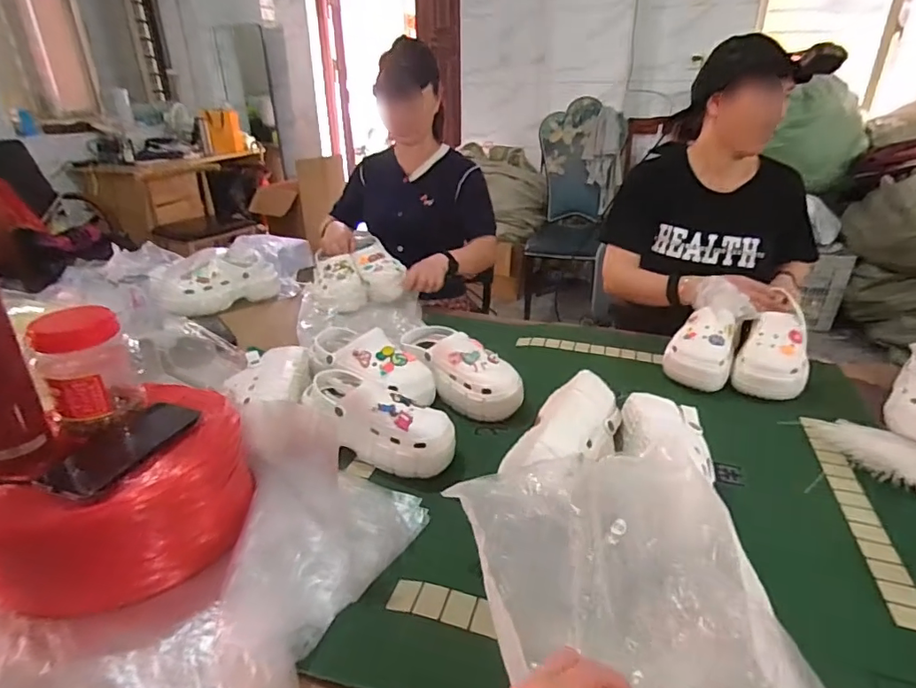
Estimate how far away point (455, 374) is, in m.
0.857
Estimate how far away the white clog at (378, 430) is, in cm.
77.3
